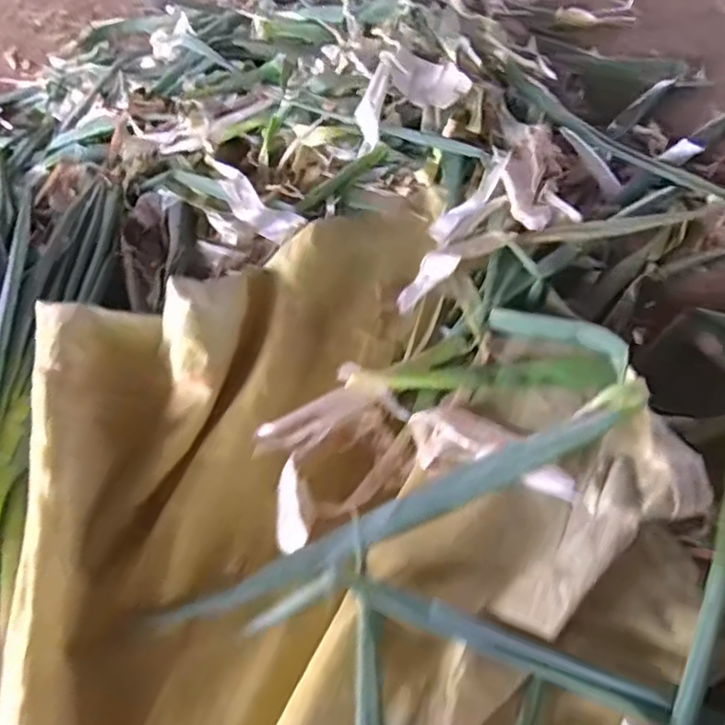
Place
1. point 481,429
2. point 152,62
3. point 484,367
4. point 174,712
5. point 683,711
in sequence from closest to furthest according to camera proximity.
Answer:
point 683,711 → point 174,712 → point 481,429 → point 484,367 → point 152,62

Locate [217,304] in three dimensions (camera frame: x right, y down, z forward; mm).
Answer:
(-171, -68, 740)

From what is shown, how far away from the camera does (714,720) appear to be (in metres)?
0.48

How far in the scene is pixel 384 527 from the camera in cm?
57.7

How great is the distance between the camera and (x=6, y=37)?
5.600ft

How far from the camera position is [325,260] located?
0.78 meters

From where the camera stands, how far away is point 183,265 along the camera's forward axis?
0.92 m

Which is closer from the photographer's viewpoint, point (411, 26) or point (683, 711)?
point (683, 711)

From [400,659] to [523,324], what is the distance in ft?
1.28

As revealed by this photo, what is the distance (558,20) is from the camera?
1376 millimetres

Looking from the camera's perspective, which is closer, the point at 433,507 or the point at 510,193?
the point at 433,507

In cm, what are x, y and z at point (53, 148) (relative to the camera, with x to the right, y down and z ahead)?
(-58.5, -40.5, 119.3)

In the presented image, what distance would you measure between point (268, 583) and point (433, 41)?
904 mm

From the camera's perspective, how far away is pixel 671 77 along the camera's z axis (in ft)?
3.71

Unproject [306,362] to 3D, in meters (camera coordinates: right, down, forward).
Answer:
(-0.066, 0.001, 0.744)

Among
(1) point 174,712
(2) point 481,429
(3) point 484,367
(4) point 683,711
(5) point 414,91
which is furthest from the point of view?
(5) point 414,91

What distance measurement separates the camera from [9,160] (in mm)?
1177

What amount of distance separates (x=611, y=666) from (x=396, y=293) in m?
0.50

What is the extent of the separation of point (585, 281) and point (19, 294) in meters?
0.74

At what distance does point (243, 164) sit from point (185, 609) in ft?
2.39

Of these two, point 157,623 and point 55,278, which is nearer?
point 157,623

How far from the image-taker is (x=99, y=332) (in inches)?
28.78

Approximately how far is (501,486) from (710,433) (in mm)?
253
